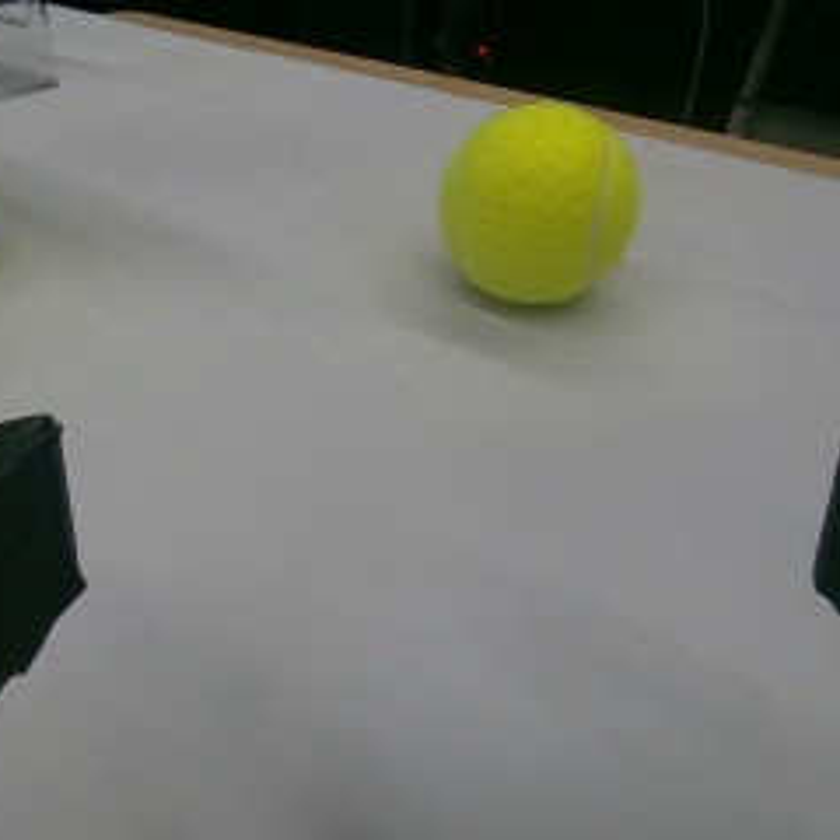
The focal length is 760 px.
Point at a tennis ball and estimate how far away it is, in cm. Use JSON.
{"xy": [537, 197], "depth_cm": 22.9}
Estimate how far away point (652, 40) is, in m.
1.352
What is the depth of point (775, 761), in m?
0.146
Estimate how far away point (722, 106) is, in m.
1.356
